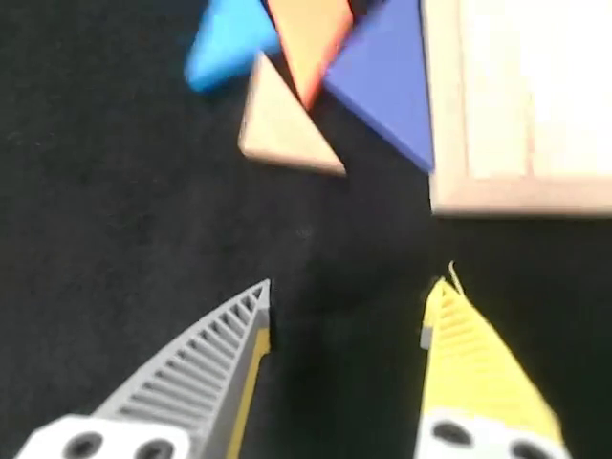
Measure the surface at 22,272 to the surface at 385,26, straight line. In centimetres, please. Number only. -> 14.9
Guess how far the surface at 109,178 is from the lens. In centimetres, please. Number only. -> 15.3
Point to the purple triangle. -> 387,87
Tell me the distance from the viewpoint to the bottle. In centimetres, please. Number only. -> no bottle in view
